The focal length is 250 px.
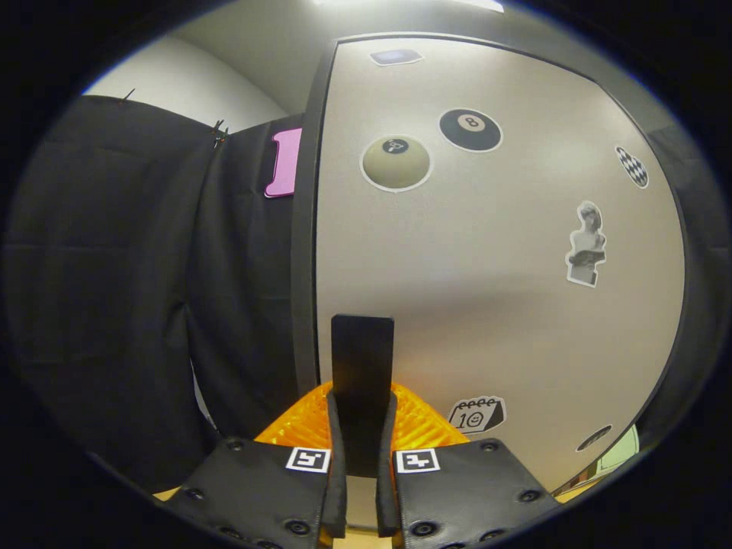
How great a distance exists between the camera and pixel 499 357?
130mm

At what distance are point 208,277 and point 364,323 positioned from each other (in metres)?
0.90

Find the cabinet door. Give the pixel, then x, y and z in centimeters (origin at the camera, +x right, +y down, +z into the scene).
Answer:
(499,252), at (8.1, -1.6, 13.1)

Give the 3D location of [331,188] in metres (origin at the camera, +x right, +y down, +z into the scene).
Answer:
(-0.023, -0.064, 0.151)

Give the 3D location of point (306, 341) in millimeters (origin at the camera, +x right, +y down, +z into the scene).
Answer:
(-38, 48, 147)

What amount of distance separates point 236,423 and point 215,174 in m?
1.22

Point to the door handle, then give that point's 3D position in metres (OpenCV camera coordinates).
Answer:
[362,381], at (-0.002, 0.060, 0.110)

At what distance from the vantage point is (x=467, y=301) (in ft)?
0.44

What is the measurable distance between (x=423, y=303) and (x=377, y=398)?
0.217 ft

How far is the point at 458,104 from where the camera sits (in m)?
0.14

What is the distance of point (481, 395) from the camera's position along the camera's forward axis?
0.433 feet

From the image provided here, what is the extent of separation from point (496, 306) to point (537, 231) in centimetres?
6.2

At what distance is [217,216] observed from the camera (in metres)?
0.82

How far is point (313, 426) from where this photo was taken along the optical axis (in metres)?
0.08

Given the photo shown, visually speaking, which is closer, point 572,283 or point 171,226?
point 572,283

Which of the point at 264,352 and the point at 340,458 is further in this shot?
the point at 264,352

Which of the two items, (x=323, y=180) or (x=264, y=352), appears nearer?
(x=323, y=180)

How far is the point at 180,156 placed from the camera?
2.599ft

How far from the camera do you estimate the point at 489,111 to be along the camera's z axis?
0.13 m
